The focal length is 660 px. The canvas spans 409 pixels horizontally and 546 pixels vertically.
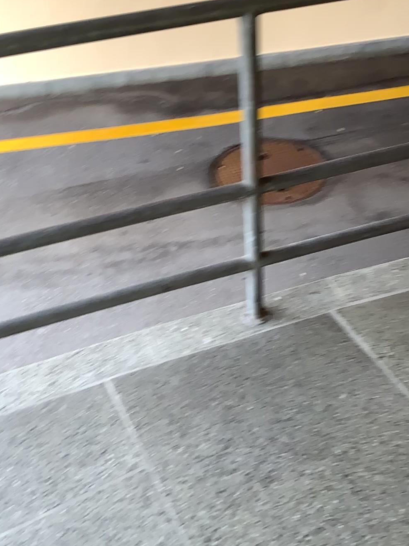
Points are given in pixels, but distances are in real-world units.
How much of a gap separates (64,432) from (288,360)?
0.63 meters

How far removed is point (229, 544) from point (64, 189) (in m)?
3.13

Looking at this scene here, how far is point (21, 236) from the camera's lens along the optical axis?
155 cm

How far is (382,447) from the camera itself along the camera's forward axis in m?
1.61

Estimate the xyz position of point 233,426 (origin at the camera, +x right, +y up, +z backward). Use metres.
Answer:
(0.07, -0.39, -1.70)

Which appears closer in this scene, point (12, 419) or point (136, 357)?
point (12, 419)

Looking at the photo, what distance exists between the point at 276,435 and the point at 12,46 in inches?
42.6

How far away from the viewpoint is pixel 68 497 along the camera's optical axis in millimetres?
1584

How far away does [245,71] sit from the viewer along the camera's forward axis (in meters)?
1.44

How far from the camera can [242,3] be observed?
1.33m

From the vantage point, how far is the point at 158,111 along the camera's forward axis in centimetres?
499

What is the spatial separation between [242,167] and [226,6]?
405 mm

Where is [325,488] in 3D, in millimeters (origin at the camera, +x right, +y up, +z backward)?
(287, -507, -1543)

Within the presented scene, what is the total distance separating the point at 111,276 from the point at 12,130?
6.89 ft

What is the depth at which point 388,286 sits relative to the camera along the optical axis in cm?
203

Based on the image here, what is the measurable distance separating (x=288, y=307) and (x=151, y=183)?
237cm

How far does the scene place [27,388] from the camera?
183cm

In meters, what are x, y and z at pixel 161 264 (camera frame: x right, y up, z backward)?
(-0.23, 0.05, -3.48)

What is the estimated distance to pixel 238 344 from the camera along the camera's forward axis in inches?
75.2
